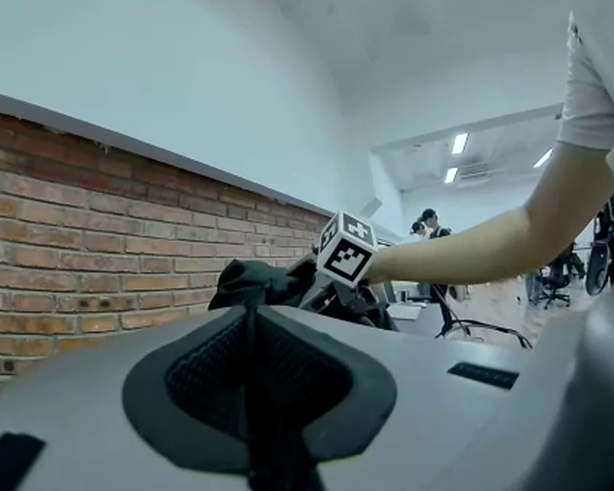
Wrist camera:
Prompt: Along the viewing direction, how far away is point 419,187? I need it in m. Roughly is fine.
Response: 5.1 m

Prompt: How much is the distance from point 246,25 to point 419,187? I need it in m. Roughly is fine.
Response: 5.2 m

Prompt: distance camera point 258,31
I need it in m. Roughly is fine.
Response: 0.9 m

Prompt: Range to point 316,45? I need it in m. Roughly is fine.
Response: 1.6 m

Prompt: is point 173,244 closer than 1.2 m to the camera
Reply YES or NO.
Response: YES

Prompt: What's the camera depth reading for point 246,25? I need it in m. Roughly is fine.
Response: 0.8 m

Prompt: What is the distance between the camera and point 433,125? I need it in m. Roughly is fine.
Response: 1.8 m

